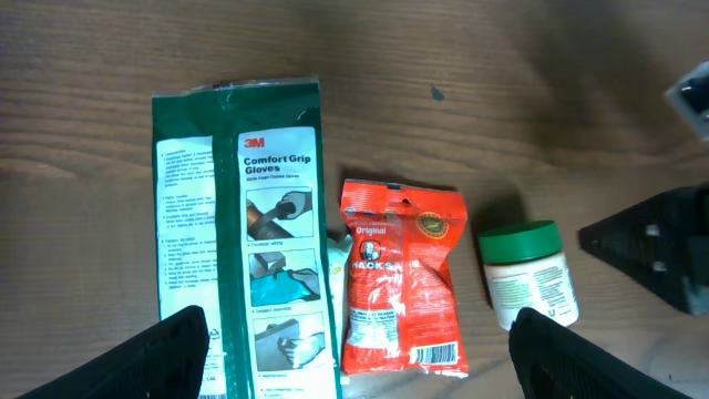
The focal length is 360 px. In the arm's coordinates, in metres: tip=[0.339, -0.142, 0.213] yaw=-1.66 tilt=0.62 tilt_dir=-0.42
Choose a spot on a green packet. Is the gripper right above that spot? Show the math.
Green packet: at (242, 227)
Where the gripper would land: (301, 273)
Gap right in the image: about -0.045 m
Gap up in the image: about 0.034 m
Image right, in the arm's axes = (cos(yaw), sin(yaw)) = (cos(-1.66), sin(-1.66)) = (-0.089, -0.996)
Image up, in the arm's axes = (-sin(yaw), cos(yaw)) = (0.996, -0.089)
Move = gap right * image right + gap up * image up = -0.045 * (-0.089, -0.996) + 0.034 * (0.996, -0.089) = (0.038, 0.042) m
Goal = tip + move = (0.339, -0.142) + (0.038, 0.042) = (0.377, -0.100) m
Distance to move = sqrt(0.038^2 + 0.042^2) = 0.057 m
Lined up (within 0.02 m)? 0.057 >= 0.02, so no
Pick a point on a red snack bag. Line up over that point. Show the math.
Red snack bag: at (404, 220)
Where the gripper would land: (301, 273)
Gap right in the image: about 0.085 m
Gap up in the image: about 0.044 m
Image right, in the arm's axes = (cos(yaw), sin(yaw)) = (cos(-1.66), sin(-1.66)) = (-0.089, -0.996)
Image up, in the arm's axes = (-sin(yaw), cos(yaw)) = (0.996, -0.089)
Move = gap right * image right + gap up * image up = 0.085 * (-0.089, -0.996) + 0.044 * (0.996, -0.089) = (0.036, -0.089) m
Goal = tip + move = (0.339, -0.142) + (0.036, -0.089) = (0.375, -0.231) m
Distance to move = sqrt(0.036^2 + (-0.089)^2) = 0.096 m
Lined up before moving (within 0.02 m)? 0.096 >= 0.02, so no
